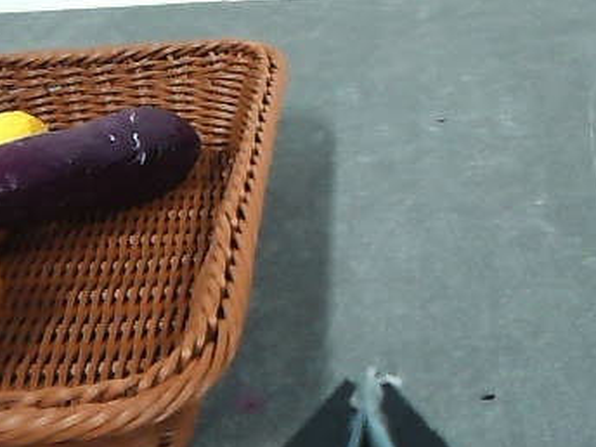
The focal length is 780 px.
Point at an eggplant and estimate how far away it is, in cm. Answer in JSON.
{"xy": [111, 161], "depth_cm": 35.9}
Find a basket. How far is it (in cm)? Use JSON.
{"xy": [77, 399], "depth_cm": 21.5}
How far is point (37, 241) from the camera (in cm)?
37.5
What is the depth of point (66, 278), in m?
0.35
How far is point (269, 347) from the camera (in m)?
0.32
